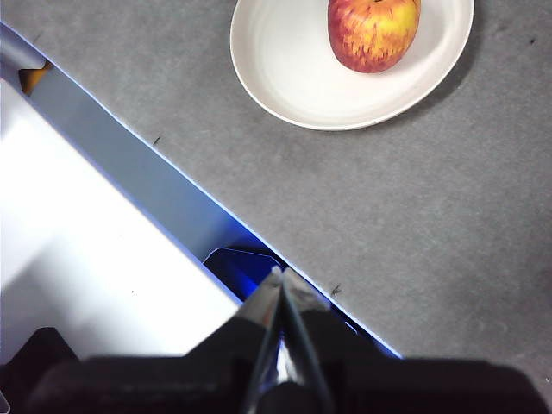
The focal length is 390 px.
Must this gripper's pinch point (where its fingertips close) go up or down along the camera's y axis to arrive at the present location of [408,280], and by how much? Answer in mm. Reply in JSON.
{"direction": "down", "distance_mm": 30}

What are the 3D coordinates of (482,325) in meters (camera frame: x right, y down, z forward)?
(0.137, 0.083, 0.269)

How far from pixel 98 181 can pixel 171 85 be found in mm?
126

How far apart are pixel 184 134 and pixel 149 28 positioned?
0.14 m

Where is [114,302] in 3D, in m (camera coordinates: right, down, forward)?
(-0.152, 0.087, 0.352)

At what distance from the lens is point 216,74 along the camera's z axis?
377 mm

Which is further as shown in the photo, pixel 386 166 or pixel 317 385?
pixel 386 166

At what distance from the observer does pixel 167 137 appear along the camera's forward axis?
374 mm

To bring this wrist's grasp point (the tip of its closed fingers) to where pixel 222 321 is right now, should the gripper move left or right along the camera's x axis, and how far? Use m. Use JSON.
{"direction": "left", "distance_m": 0.054}

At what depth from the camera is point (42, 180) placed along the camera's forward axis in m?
0.41

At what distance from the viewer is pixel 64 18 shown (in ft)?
1.48

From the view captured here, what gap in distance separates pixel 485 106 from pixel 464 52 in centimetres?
5.1

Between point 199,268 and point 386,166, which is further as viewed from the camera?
point 199,268

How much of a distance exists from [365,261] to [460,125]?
0.13m

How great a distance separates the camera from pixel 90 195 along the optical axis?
0.40 m

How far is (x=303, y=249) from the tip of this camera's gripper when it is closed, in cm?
18.2

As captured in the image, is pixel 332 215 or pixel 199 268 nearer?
pixel 332 215

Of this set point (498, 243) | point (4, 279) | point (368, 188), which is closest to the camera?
point (498, 243)

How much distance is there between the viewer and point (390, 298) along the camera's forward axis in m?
0.29

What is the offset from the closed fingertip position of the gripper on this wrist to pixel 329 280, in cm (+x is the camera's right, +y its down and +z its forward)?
(3.6, 3.3, 17.0)

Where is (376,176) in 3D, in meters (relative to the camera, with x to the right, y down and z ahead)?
(0.075, -0.024, 0.313)

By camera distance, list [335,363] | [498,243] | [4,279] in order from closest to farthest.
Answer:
1. [335,363]
2. [498,243]
3. [4,279]

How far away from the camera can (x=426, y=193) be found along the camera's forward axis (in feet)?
0.98

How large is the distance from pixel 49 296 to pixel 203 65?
266 millimetres

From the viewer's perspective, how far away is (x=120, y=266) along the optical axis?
0.36m

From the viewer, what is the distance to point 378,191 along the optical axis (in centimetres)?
31.0

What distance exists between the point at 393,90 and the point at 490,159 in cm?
9.3
